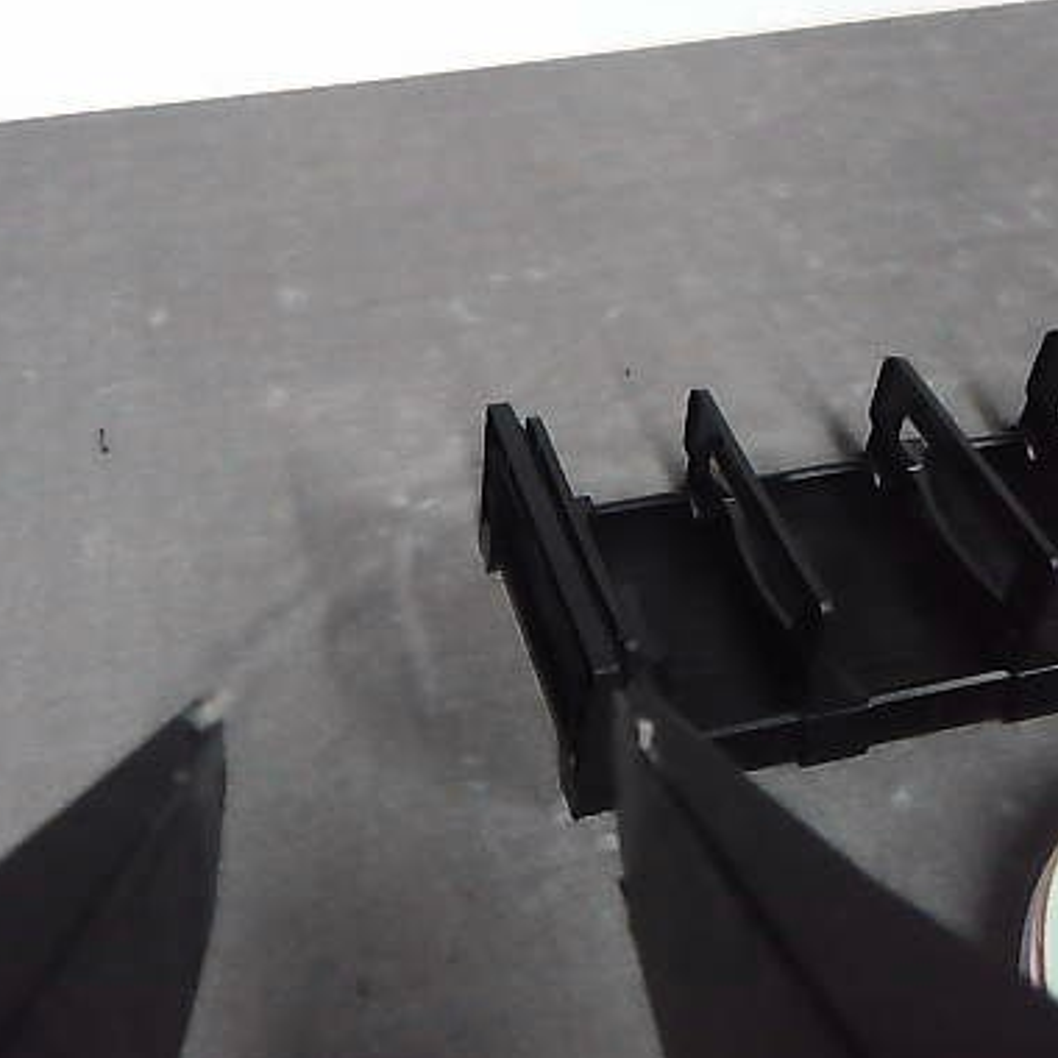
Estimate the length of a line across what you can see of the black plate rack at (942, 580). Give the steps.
Real size ≈ 12.8 cm
Opposite edges: (877, 379), (926, 730)
Apparent size = √((926 − 877)² + (730 − 379)²) = 354 px
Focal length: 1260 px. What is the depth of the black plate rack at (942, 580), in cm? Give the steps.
Distance from the camera = focal length × real size / apparent size = 1260 × 12.8 / 354 = 45.6 cm
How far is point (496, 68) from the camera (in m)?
0.787
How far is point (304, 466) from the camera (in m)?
0.537
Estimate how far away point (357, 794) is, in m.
0.424
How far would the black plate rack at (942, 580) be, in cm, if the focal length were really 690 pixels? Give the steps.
Distance from the camera = focal length × real size / apparent size = 690 × 12.8 / 354 = 24.9 cm
